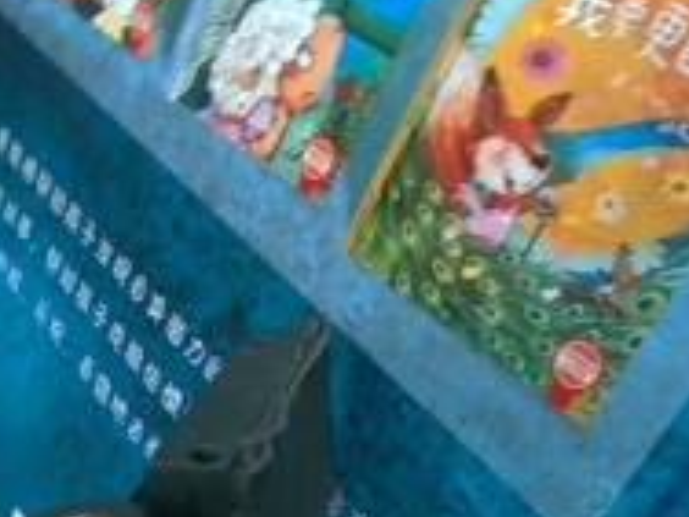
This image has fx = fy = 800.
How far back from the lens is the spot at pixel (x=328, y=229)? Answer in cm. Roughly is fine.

~12 cm.

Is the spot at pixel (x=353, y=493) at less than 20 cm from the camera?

Yes.

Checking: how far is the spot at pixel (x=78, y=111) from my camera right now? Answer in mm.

~166 mm.

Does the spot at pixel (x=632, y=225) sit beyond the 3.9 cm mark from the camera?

Yes.

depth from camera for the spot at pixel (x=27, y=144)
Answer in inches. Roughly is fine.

~7 in.

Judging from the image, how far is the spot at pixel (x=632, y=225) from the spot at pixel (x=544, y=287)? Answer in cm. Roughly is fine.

~2 cm.

